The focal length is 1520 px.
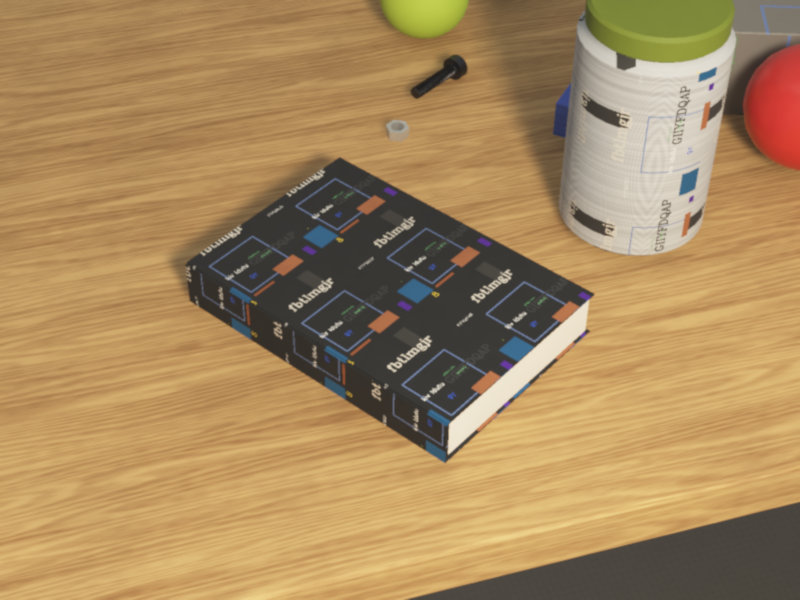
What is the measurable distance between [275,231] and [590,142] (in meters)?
0.18

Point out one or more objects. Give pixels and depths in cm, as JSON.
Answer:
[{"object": "nut", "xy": [397, 130], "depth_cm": 94.5}, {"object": "book", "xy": [391, 304], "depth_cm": 78.8}]

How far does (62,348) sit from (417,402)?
0.20m

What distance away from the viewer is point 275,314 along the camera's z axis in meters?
0.78

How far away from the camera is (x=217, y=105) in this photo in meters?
0.96

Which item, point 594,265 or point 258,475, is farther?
point 594,265

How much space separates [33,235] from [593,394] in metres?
0.33

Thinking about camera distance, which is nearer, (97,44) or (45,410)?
(45,410)

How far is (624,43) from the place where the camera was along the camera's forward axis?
2.522 ft

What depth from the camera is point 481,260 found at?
0.81 meters

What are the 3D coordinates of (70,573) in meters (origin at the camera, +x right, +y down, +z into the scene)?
(-0.151, 0.125, 0.694)

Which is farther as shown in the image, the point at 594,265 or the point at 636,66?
the point at 594,265

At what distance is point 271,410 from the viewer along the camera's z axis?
2.525ft

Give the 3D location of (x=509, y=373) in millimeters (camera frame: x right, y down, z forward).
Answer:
(55, 37, 761)

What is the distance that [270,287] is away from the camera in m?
0.80

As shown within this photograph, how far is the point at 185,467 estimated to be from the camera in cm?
74.1

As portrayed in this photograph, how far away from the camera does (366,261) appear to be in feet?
2.67

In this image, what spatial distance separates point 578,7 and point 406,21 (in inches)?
5.30
